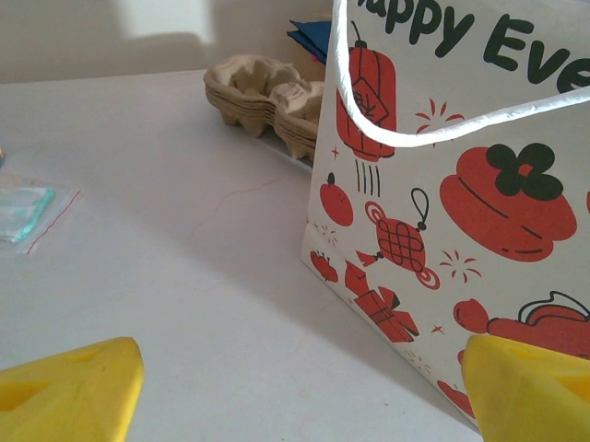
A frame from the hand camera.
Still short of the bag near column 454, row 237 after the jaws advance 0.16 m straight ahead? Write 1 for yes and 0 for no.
0

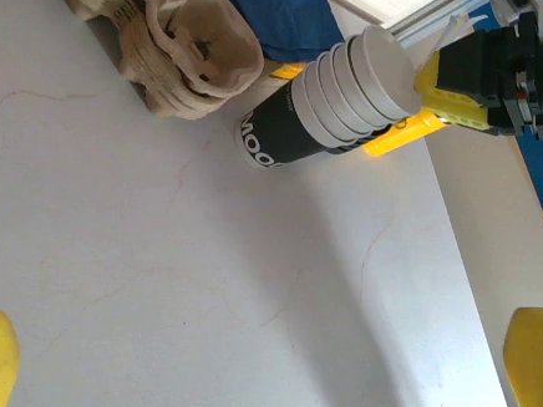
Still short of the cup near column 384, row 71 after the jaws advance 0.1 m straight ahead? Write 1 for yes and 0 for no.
1

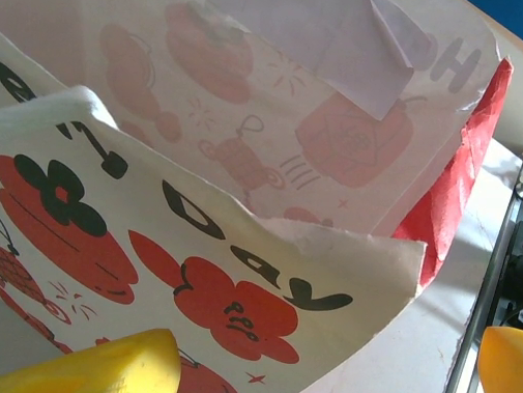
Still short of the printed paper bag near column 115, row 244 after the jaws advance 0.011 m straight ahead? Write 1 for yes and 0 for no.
1

